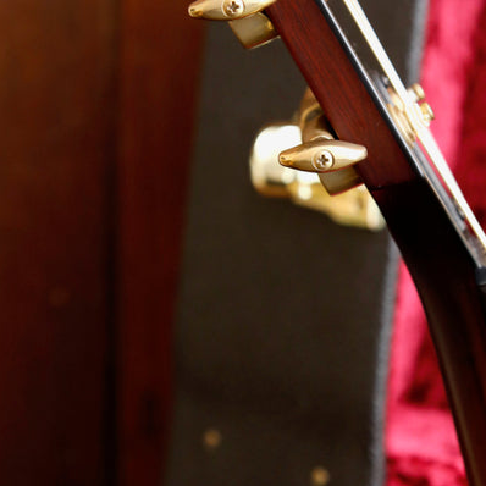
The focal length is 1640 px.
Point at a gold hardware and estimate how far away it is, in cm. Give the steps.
Pixel: (307, 183)
Edge pixels: (253, 145), (381, 228)
Size in pixels = √((381 - 253)² + (228 - 145)²) = 153 px
Physical size ≈ 5.6 cm
Distance = focal length · physical size / size in pixels = 1640 · 5.6 / 153 = 60.0 cm
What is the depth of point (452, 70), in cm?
75.2
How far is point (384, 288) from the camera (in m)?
0.599
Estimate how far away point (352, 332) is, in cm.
60.5
